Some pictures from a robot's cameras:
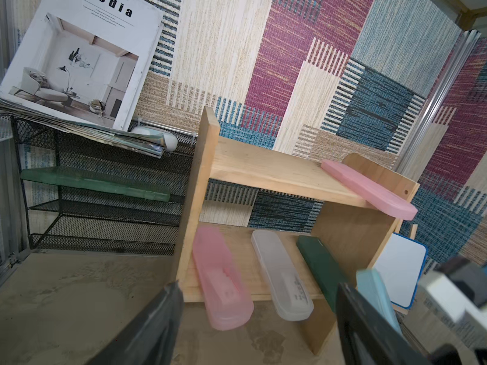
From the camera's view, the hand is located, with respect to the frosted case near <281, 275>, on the left.
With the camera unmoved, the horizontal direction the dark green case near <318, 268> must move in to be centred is left.
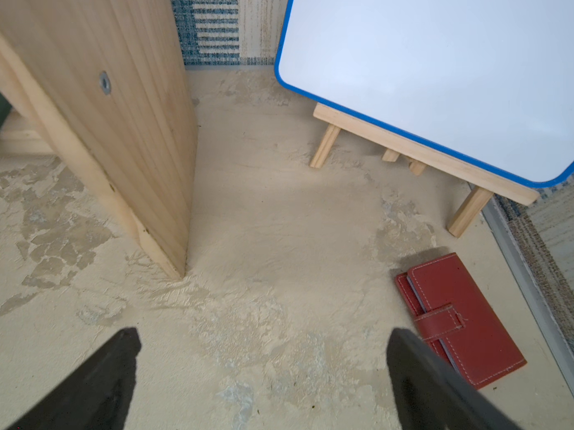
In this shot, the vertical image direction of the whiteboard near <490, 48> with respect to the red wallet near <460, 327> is up.
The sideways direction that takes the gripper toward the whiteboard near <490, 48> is right.
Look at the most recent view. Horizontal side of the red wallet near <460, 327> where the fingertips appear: left
